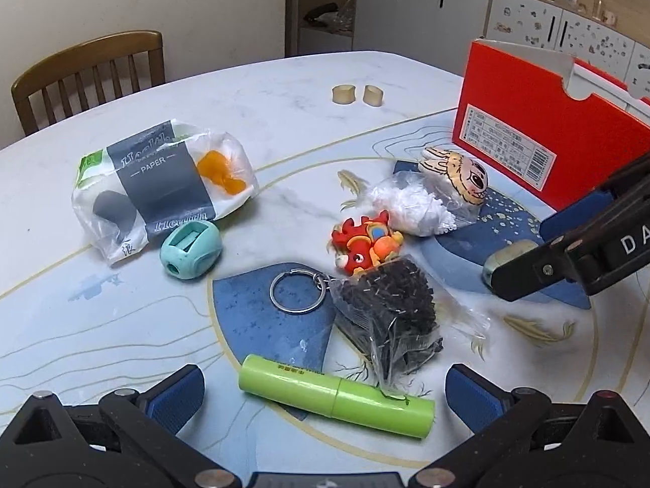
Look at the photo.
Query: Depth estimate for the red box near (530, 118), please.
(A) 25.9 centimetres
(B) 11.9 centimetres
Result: (A) 25.9 centimetres
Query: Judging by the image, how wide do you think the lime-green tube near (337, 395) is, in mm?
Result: 17 millimetres
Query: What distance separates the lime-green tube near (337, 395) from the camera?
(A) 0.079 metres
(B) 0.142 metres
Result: (B) 0.142 metres
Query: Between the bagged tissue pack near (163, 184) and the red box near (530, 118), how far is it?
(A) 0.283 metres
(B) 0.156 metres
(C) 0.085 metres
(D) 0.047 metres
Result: (A) 0.283 metres
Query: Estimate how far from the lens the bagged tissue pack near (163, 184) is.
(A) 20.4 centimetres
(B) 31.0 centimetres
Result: (A) 20.4 centimetres
